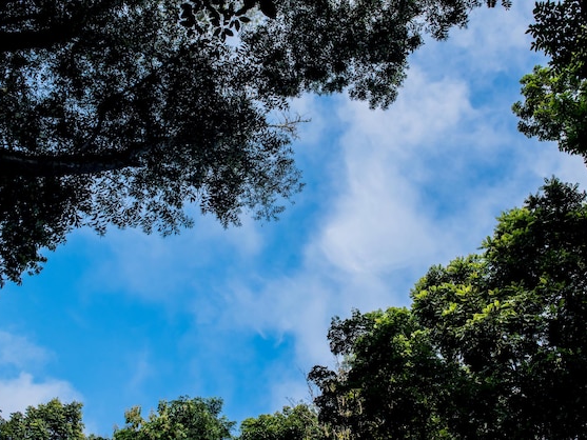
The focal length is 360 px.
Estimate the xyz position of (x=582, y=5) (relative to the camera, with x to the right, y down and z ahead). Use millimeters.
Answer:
(6130, -4554, 7551)

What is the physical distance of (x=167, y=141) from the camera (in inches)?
499

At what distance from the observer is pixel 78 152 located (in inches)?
421

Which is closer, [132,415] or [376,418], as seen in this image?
[376,418]

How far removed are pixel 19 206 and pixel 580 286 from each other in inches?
852

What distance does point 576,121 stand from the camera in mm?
11144

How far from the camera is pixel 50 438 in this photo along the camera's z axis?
37.3 m

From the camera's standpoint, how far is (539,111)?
1631cm

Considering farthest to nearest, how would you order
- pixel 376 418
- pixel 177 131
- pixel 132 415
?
pixel 132 415, pixel 376 418, pixel 177 131

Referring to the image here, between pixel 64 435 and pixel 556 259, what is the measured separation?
156ft

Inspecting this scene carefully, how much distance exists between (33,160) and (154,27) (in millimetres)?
7592

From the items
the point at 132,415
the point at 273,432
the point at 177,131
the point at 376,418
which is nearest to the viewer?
the point at 177,131

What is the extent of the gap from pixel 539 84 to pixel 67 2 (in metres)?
19.7

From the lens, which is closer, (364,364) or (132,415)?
(364,364)

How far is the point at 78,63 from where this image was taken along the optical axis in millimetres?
13575

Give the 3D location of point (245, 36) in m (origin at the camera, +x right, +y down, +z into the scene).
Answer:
(-1.89, -7.17, 14.00)

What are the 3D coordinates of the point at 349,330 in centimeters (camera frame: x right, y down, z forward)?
(292, 576, 1872)

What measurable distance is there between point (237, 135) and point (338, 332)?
1141 cm

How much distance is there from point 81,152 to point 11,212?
14.9 feet

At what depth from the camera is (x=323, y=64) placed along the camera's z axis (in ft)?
49.5

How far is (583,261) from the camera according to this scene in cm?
1500

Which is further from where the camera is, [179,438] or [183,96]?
[179,438]

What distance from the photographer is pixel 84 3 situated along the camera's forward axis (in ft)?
37.8
